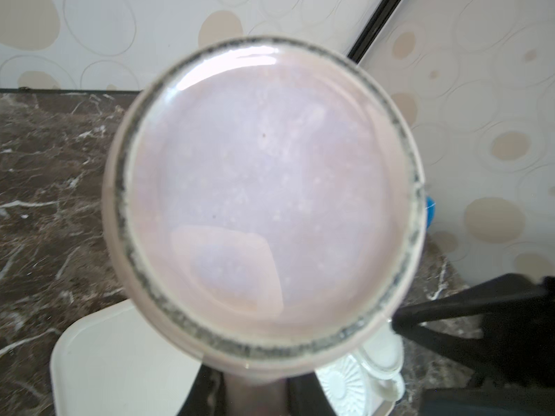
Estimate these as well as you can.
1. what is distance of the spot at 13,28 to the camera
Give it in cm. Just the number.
31
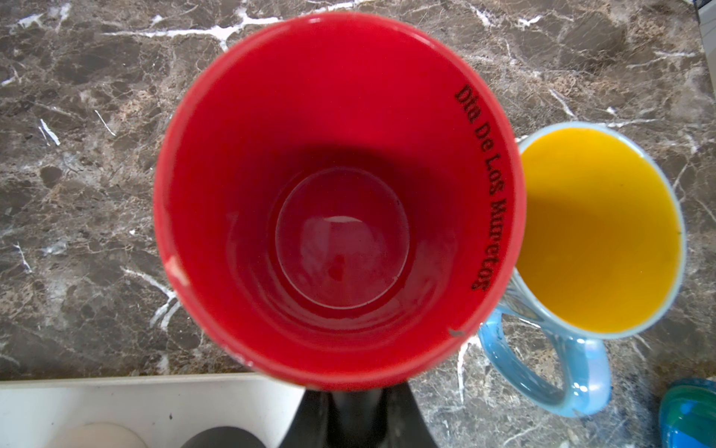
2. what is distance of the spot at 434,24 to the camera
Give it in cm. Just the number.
25
